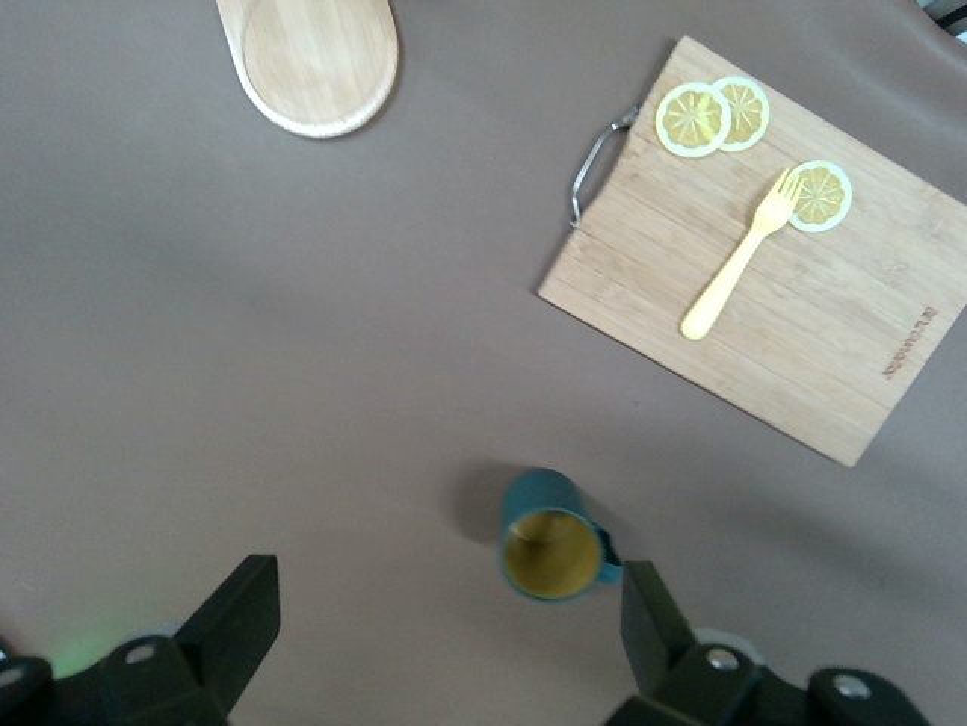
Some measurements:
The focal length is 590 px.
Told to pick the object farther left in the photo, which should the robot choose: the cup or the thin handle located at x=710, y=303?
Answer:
the cup
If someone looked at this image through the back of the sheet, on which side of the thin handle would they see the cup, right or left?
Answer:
right
